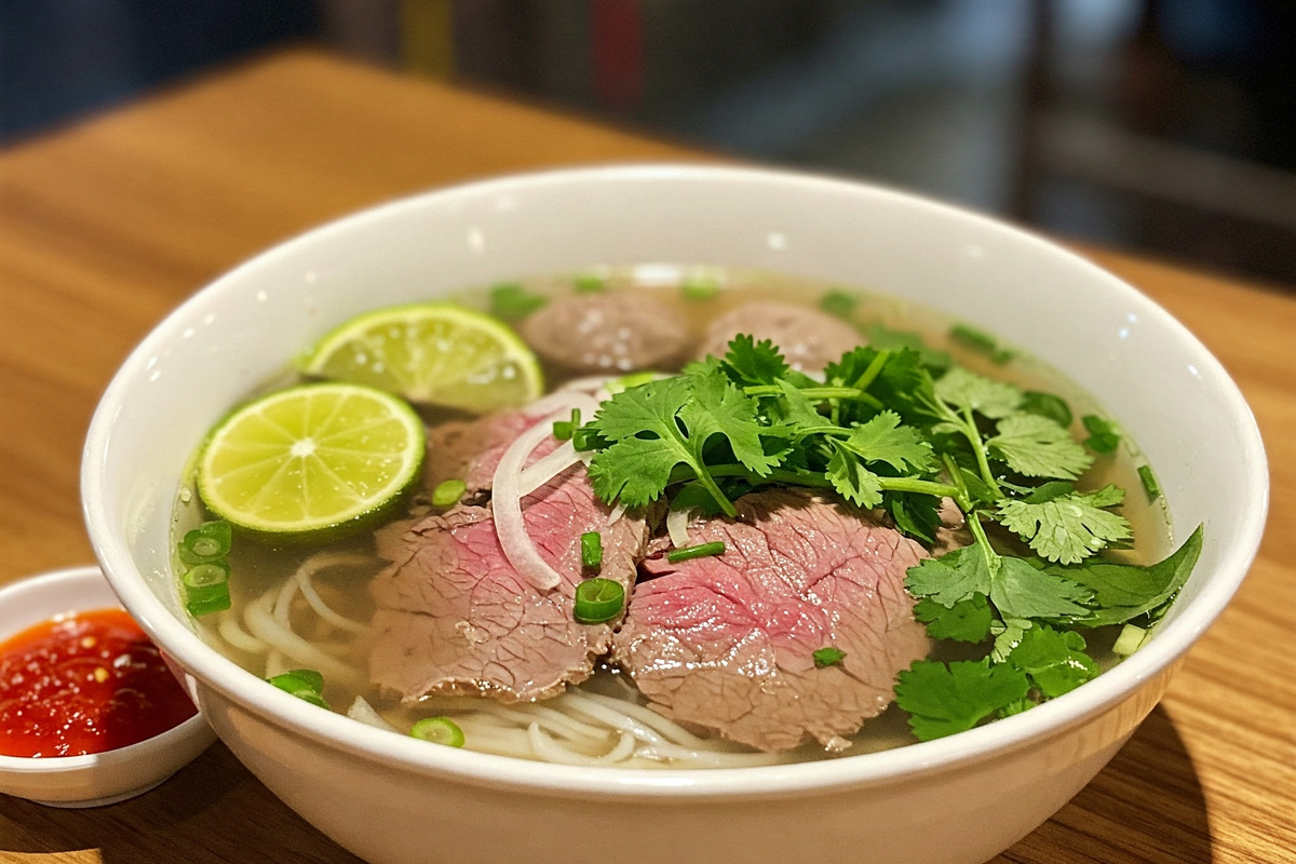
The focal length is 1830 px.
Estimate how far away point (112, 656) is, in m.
0.352
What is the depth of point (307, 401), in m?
0.395
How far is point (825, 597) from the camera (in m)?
0.338
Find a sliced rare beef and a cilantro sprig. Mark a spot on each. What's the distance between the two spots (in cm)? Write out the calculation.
Sliced rare beef: pixel (777, 624), depth: about 33.4 cm
Cilantro sprig: pixel (908, 474), depth: about 34.8 cm
Gap in the image plane: about 3.8 cm
Depth gap = 34.8 - 33.4 = 1.4 cm
Straight-line distance = sqrt(gap in the image plane^2 + depth gap^2) = sqrt(3.8^2 + 1.4^2) = 4.0 cm
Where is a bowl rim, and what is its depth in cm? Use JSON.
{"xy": [672, 780], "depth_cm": 27.0}
